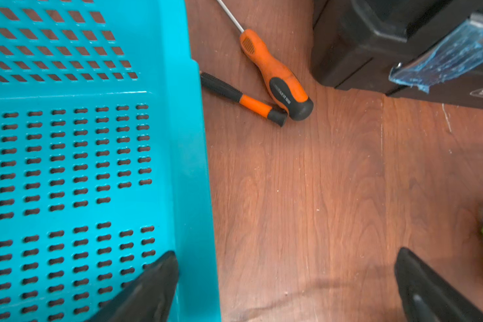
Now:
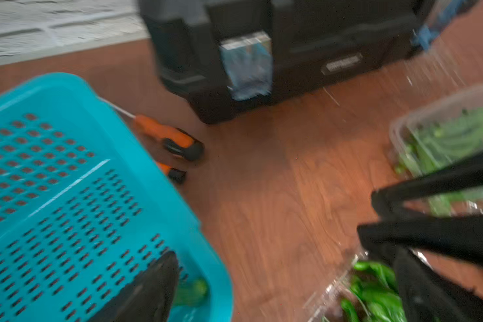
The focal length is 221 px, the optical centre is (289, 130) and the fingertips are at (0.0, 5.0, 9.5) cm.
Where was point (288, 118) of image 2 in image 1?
[398, 119]
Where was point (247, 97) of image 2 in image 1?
[401, 83]
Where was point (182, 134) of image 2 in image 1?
[297, 83]
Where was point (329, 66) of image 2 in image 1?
out of view
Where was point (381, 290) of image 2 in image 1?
out of view
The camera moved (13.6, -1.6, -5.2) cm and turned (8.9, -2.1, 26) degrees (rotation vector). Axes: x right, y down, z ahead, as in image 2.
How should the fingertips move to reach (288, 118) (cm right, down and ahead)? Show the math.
Match in image 1: (398, 119)
Lens distortion: small
Without the rotation = (398, 119) rotated by (-8.9, 2.1, -26) degrees = (398, 103)
Disparity in x = 398 - 288 = 110 px
Pixels from centre = 398 - 289 = 109 px
Depth = (focal length * move right - pixels from centre * move ahead) / disparity = (221 * 13.6 - 109 * (-5.2)) / 110 = (3005.6 - (-566.8)) / 110 = 3572.4 / 110 = 32.5 cm
Right of the camera: about -0.1 cm
Down from the camera: about -1.6 cm
From the fingertips = (right, down, depth) - fingertips = (-0.1, -1.6, 32.5) - (0.0, 5.0, 9.5) = (-0.1, -6.6, 23.0) cm
Would closing now pinch that exact spot? no
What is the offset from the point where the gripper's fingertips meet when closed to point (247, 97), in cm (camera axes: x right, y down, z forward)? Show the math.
Match in image 1: (401, 83)
Lens distortion: small
Without the rotation = (401, 83) rotated by (-8.9, 2.1, -26) degrees = (383, 72)
Disparity in x = 383 - 247 = 136 px
Pixels from centre = 383 - 289 = 94 px
Depth = (focal length * move right - pixels from centre * move ahead) / disparity = (221 * 13.6 - 94 * (-5.2)) / 136 = (3005.6 - (-488.8)) / 136 = 3494.4 / 136 = 25.7 cm
Right of the camera: about -4.9 cm
Down from the camera: about -3.5 cm
From the fingertips = (right, down, depth) - fingertips = (-4.9, -3.5, 25.7) - (0.0, 5.0, 9.5) = (-4.9, -8.5, 16.2) cm
Would closing now pinch that exact spot? no
